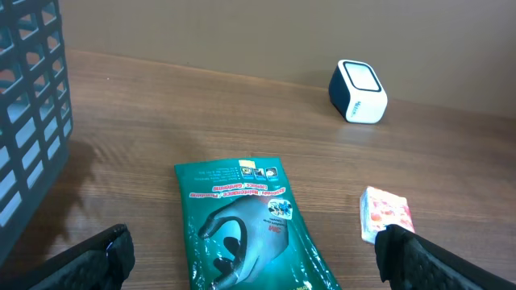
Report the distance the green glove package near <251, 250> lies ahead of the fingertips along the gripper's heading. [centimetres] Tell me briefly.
Roughly 10.5 cm.
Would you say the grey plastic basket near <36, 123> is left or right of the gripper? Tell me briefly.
Left for the grey plastic basket near <36, 123>.
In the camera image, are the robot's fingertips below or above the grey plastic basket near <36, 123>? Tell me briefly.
The robot's fingertips appear below the grey plastic basket near <36, 123> in the camera image.
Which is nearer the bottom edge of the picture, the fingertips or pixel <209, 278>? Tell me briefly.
Pixel <209, 278> is closer to the bottom edge than the fingertips.
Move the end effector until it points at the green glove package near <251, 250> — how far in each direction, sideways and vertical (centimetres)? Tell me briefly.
Roughly 0.7 cm left and 12.4 cm down.
